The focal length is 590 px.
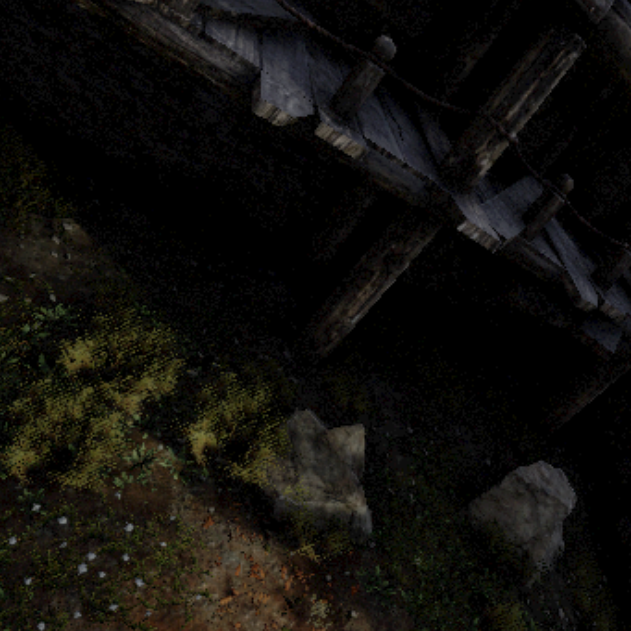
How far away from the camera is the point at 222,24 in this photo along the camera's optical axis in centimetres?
498

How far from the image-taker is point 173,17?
4.49 metres

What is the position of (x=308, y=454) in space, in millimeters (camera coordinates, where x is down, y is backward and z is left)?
(1258, -5478, 39)

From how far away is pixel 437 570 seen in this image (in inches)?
218

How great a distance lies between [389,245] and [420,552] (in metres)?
3.05

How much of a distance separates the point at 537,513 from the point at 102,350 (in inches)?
193

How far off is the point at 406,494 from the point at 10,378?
3.82 m

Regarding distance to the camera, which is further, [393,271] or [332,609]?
[393,271]

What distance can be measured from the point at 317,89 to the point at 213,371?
289 centimetres

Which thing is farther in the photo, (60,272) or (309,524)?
(60,272)

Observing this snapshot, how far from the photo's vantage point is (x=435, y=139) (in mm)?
6630

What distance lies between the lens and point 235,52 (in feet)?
15.4

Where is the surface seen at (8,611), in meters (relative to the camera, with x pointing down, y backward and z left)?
(1.70, -3.67, 1.75)

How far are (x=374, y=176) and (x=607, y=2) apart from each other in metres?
2.54

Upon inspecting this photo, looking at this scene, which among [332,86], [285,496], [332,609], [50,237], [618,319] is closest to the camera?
[332,609]

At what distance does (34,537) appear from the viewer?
4034mm

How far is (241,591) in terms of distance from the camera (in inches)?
174

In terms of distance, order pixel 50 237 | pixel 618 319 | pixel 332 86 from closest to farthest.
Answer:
pixel 332 86
pixel 50 237
pixel 618 319

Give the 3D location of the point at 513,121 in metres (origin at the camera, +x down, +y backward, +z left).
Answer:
(-1.87, -5.46, -1.92)

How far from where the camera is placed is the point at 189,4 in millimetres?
4492

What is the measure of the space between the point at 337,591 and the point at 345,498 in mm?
741

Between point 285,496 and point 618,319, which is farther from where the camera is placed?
point 618,319

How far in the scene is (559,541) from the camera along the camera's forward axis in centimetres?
733
